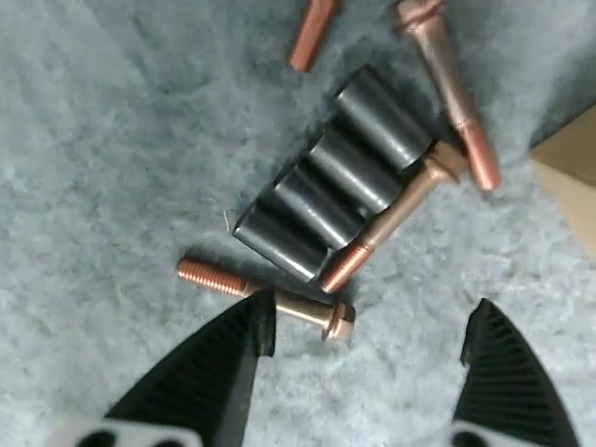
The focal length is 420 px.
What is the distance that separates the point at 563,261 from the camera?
177 millimetres

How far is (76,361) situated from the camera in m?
0.190

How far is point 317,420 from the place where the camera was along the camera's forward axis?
0.675 feet

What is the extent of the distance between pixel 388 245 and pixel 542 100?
0.077 meters

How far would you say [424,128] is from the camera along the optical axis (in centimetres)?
14.4

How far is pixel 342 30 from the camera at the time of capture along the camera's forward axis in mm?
142

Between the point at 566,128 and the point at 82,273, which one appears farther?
the point at 82,273

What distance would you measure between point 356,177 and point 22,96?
12.1cm

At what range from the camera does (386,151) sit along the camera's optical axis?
0.478 feet

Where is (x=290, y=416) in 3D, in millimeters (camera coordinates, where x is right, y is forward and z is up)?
(-9, 204, -93)

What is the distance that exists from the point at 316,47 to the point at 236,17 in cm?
2.8

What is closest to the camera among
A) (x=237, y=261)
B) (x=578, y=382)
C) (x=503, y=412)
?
(x=503, y=412)

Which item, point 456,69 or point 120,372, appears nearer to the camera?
point 456,69

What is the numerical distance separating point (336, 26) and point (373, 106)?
1.19 inches

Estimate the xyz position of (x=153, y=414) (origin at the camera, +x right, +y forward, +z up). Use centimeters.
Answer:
(-2.9, 7.9, -3.6)

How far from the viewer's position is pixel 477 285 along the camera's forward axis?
0.180 metres

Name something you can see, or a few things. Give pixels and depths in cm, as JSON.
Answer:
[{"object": "copper bolt", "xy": [386, 224], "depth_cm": 16.1}]

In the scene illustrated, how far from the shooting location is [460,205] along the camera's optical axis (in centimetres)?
16.7
